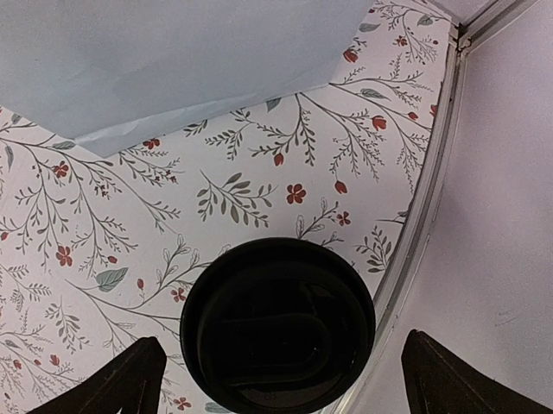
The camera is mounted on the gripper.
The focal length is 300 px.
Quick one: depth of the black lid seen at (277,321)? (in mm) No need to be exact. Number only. 112
